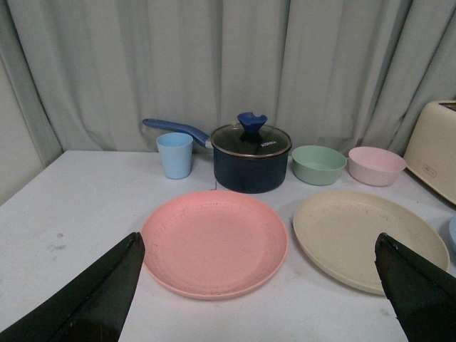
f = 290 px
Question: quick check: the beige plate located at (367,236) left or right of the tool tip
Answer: Hmm, right.

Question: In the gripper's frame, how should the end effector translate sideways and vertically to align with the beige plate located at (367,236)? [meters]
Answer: Aligning the claw with the beige plate located at (367,236) in the gripper's own frame takes 0.223 meters to the right and 0.253 meters down.

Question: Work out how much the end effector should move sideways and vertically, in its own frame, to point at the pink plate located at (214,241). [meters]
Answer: The in-plane displacement from the gripper axis to the pink plate located at (214,241) amounts to 0.029 meters to the left and 0.251 meters down.

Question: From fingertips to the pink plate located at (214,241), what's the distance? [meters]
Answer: About 0.366 meters from the pink plate located at (214,241).

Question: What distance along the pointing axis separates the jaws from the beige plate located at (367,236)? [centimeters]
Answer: Roughly 27.8 centimeters ahead of the tips.

